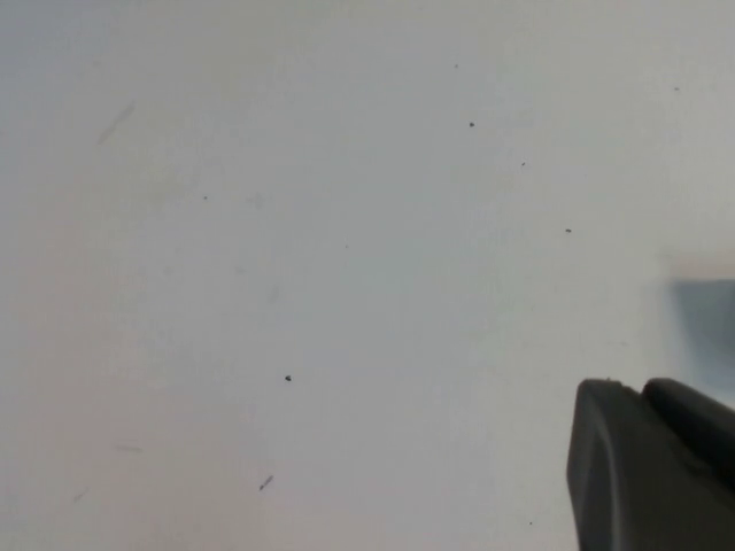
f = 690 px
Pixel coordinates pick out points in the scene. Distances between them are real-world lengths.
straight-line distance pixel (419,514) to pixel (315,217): 13 cm
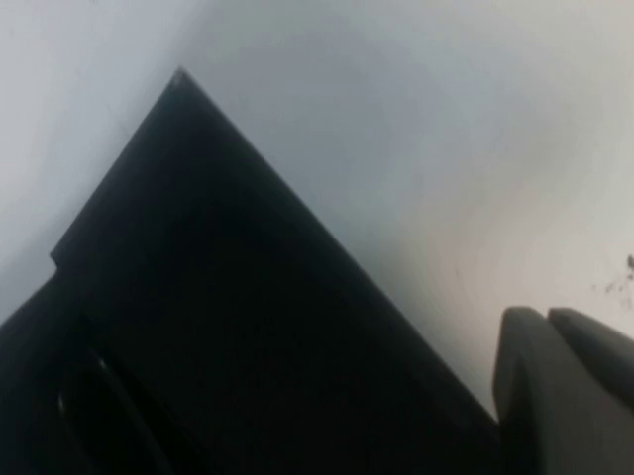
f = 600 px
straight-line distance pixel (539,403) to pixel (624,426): 1 cm
